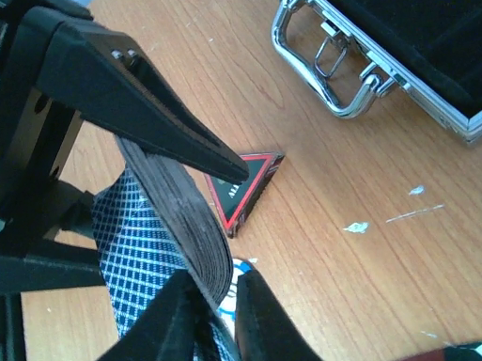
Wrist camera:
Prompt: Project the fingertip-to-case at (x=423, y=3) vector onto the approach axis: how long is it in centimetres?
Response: 17.6 cm

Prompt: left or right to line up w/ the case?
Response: right

